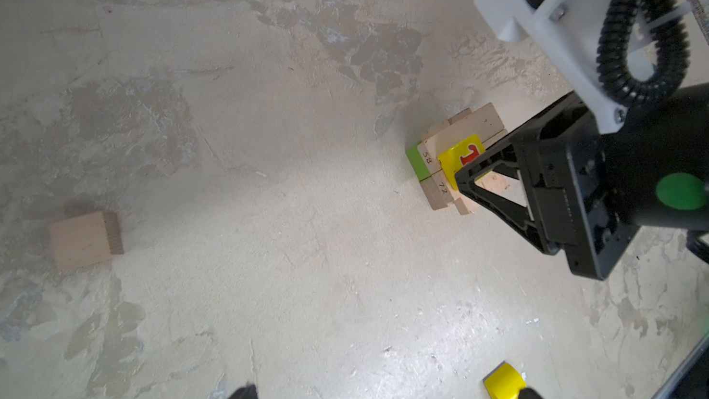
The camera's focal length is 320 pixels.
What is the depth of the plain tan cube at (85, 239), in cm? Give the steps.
True span ~ 3.1 cm
Endpoints: (80, 216), (92, 264)
Span in the image = sqrt((92 - 80)**2 + (264 - 216)**2) = 49 px
Distance = focal length * true span / span in the image = 320 * 3.1 / 49 = 20.2 cm
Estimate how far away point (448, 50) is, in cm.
34.1
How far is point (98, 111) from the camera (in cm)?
24.1
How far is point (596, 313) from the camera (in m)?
0.345
